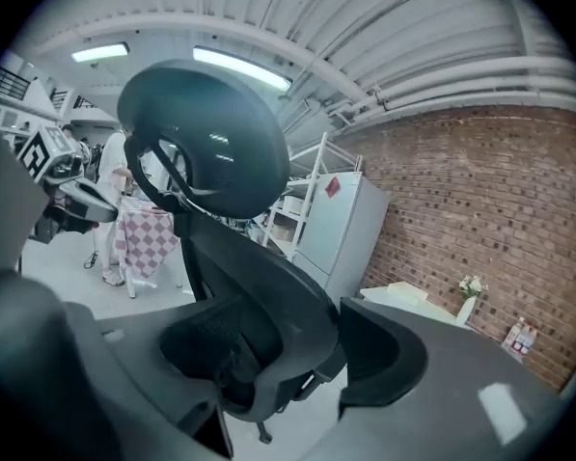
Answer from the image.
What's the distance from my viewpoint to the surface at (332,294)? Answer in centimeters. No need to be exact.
about 125 cm
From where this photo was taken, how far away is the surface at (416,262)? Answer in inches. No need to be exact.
about 39 in
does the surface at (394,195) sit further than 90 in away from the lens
no
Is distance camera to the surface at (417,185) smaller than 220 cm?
yes
